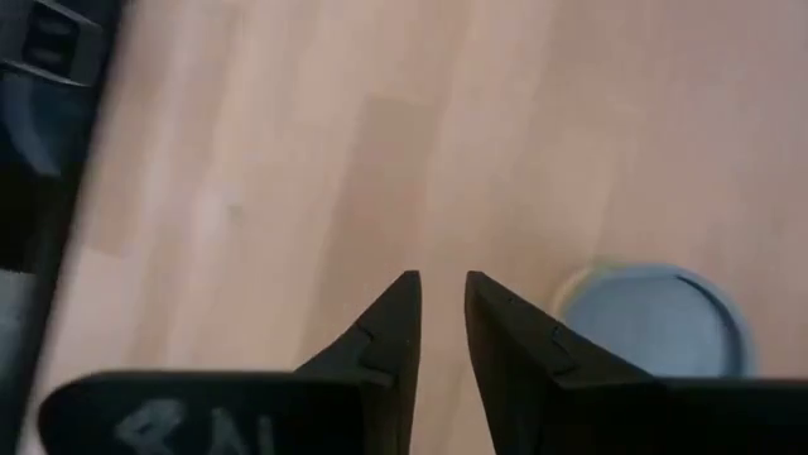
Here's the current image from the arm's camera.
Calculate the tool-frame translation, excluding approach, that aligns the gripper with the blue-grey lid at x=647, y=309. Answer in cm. right by 8.2 centimetres / down by 2.8 centimetres
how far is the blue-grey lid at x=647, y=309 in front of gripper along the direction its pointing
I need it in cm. approx. 3.9 centimetres
